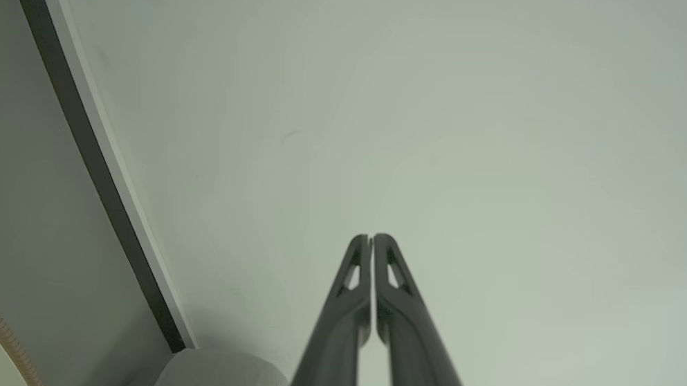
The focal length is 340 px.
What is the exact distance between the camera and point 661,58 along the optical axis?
488 mm

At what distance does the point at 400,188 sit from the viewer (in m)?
0.612

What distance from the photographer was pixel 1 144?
48.0cm

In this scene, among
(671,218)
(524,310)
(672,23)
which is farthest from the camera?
(524,310)

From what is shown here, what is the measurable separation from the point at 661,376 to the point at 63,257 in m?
1.357

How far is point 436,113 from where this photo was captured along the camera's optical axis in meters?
0.550

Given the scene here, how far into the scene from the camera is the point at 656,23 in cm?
46.9

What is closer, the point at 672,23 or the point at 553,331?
the point at 672,23

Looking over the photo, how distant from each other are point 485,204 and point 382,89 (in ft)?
0.929

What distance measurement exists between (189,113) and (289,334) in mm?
532

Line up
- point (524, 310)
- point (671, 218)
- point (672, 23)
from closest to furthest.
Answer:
point (672, 23) → point (671, 218) → point (524, 310)

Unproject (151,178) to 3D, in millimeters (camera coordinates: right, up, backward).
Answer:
(-352, 25, -637)

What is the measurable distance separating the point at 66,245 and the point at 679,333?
1293 mm

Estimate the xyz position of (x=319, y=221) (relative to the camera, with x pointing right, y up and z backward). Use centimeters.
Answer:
(-4.5, -5.5, -65.3)

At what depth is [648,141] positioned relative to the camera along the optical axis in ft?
1.774

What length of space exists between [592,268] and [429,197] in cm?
39.0

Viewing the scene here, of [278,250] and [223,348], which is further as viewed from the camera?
[223,348]

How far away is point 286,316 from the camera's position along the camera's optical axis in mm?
769

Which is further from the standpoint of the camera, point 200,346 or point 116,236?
point 200,346

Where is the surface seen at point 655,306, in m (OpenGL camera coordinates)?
(0.699, -0.251, -0.680)

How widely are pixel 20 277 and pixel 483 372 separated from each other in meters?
0.955

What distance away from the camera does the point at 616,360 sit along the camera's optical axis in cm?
75.8

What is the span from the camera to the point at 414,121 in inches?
21.98
